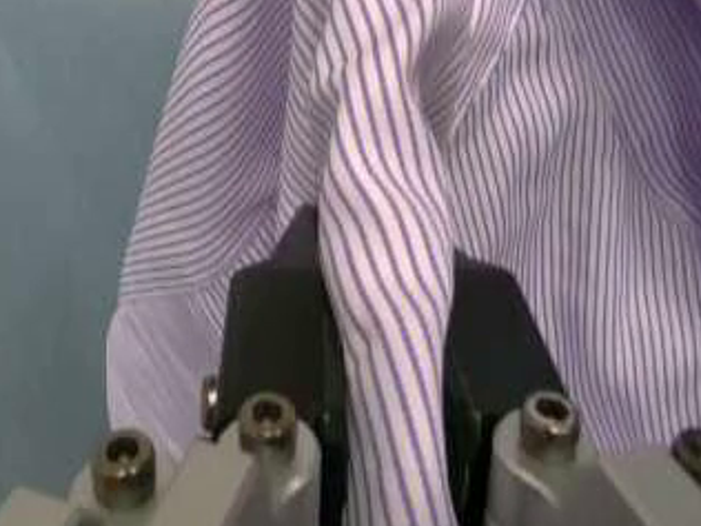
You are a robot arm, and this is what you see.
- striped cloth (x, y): (471, 103)
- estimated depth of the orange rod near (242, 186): Not in this picture.
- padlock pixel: Can't see any padlock.
